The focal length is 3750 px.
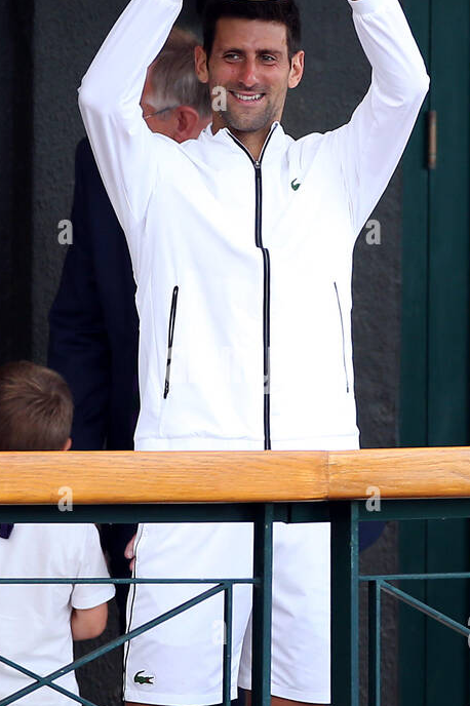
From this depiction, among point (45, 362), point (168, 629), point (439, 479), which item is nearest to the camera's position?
point (439, 479)

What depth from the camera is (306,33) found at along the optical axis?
902 cm

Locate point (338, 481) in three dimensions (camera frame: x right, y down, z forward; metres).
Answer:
(0.14, 0.18, 5.15)

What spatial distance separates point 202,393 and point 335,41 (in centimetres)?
238

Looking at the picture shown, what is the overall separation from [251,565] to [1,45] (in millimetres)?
2589

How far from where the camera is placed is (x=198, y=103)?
25.2ft

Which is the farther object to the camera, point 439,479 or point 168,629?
point 168,629

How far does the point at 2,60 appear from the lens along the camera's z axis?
9.07m

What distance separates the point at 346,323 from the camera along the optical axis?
7.05 meters

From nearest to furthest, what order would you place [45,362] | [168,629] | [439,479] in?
[439,479] < [168,629] < [45,362]

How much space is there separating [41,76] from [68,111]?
107 mm

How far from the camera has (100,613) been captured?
7.51 metres

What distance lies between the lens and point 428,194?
30.1 ft

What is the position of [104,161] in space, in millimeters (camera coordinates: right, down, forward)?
(-244, -357, 7002)

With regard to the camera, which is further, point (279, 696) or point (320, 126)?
point (320, 126)

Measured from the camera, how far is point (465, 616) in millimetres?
9219

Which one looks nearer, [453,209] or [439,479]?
[439,479]

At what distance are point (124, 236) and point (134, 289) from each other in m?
0.11

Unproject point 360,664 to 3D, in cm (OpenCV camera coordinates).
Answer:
(31, 76, 915)

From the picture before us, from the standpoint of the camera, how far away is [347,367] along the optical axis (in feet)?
23.3

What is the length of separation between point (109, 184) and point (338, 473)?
6.46 feet

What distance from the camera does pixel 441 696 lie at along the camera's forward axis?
924cm

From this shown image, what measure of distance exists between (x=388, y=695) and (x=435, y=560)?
35 cm
